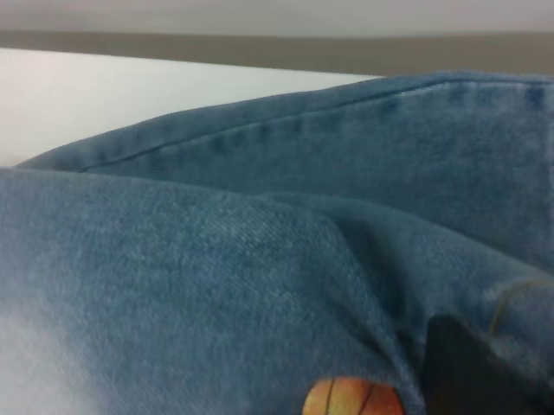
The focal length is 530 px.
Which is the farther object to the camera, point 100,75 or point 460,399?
point 100,75

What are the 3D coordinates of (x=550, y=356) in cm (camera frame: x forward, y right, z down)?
(10.4, 5.4, 2.8)

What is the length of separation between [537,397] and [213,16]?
0.339 meters

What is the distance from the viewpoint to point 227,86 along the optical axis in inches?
13.28

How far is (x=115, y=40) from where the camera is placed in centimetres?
44.0

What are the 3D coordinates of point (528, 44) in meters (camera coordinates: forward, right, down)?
(0.263, 0.127, -0.083)

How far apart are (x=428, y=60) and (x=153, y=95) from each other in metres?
0.187

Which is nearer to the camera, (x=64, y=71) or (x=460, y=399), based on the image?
(x=460, y=399)

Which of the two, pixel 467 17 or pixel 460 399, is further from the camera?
pixel 467 17

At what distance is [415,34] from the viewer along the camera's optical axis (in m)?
0.296

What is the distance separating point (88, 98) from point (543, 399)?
0.380 m

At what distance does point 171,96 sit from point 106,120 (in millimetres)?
61

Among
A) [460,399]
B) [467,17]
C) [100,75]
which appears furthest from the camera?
[100,75]

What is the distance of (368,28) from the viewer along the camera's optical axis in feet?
1.023

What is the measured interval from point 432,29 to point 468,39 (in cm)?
2.1

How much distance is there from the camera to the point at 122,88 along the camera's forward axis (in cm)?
39.0

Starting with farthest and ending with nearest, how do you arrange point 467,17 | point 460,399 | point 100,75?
point 100,75, point 467,17, point 460,399

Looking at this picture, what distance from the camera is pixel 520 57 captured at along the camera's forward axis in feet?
0.866

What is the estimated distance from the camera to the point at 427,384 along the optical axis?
0.121 meters

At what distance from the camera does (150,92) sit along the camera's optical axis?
0.373 m

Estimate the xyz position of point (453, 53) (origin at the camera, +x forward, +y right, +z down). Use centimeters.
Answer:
(28.3, 9.6, -8.5)

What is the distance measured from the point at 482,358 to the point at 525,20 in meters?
0.220

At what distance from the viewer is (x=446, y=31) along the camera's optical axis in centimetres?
28.7
